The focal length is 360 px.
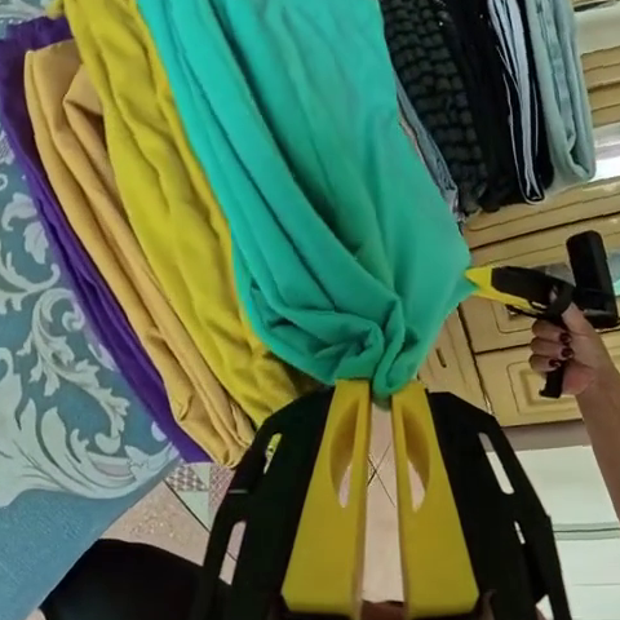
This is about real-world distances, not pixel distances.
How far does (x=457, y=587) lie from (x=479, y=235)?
1.482 metres

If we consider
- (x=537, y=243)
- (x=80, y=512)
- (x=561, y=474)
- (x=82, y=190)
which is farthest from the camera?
(x=561, y=474)

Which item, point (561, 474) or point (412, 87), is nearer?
point (412, 87)

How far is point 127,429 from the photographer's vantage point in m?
0.251

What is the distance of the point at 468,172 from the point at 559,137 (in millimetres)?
159

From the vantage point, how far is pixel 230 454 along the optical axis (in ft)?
0.893

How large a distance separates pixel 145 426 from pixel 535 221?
4.645 ft

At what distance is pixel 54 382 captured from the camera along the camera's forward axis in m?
0.224

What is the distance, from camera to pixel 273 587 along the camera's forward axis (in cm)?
5.5

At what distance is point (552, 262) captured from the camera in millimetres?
1189

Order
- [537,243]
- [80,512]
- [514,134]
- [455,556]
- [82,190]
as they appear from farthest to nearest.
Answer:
1. [537,243]
2. [514,134]
3. [82,190]
4. [80,512]
5. [455,556]

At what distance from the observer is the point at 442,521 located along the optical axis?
63 millimetres

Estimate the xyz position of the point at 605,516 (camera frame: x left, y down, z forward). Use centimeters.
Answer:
(-163.0, 108.5, 132.6)

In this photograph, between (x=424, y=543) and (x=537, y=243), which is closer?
(x=424, y=543)

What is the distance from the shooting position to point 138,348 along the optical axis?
0.857 ft

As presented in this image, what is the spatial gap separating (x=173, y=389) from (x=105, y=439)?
64mm

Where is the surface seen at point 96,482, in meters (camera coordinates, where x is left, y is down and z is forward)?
(0.160, 0.112, 0.221)

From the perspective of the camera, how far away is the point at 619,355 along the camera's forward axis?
1108 mm

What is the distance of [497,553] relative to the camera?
54 mm

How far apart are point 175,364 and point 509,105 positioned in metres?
0.596

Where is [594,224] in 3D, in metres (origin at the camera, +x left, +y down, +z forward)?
(-1.002, -0.375, 1.054)

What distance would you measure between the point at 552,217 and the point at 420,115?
928mm

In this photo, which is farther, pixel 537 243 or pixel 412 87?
pixel 537 243
